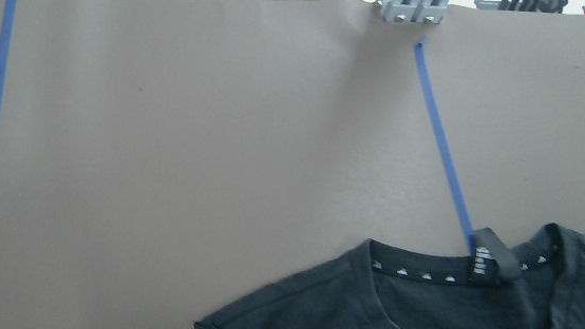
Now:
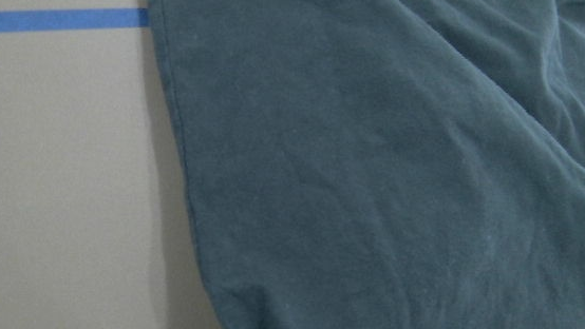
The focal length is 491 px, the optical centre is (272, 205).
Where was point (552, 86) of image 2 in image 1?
out of view
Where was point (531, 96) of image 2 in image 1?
out of view
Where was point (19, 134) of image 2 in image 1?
out of view
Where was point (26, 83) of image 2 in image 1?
out of view
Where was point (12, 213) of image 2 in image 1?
out of view
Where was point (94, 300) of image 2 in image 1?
out of view
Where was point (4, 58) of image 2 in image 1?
out of view
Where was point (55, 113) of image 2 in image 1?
out of view
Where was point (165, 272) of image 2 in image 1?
out of view
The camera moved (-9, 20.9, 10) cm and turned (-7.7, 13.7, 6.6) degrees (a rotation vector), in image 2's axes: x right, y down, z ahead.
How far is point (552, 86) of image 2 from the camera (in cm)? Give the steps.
In image 1: out of view, so can't triangulate
Depth by eye ≈ 28.1 cm
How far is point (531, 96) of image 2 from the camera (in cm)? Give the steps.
In image 1: out of view, so can't triangulate
Depth by eye ≈ 27.2 cm
